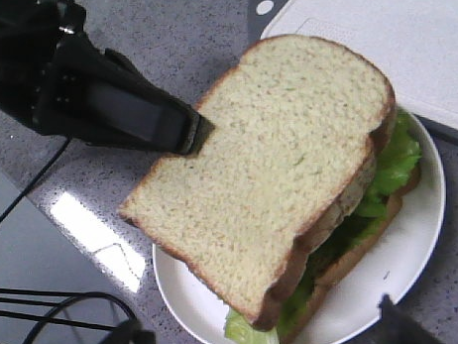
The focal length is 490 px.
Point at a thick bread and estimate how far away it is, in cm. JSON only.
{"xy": [300, 114], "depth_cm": 24.4}
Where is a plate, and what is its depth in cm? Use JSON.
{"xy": [396, 263], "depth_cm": 26.2}
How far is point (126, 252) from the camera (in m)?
0.359
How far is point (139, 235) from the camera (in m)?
0.362
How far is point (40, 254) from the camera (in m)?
1.593
